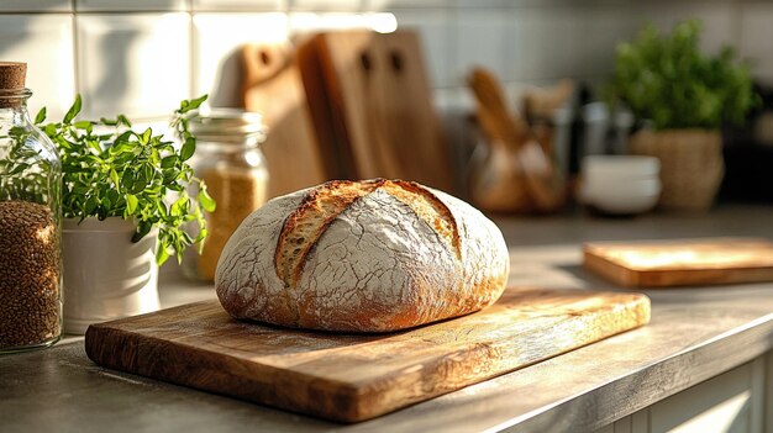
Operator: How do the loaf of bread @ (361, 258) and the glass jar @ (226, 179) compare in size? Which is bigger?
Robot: the loaf of bread
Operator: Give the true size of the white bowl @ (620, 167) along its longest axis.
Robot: 0.10 meters
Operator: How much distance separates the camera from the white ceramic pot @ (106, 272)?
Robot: 1.60 meters
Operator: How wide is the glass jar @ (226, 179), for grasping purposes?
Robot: 0.07 meters
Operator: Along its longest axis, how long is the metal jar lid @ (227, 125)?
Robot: 0.08 meters
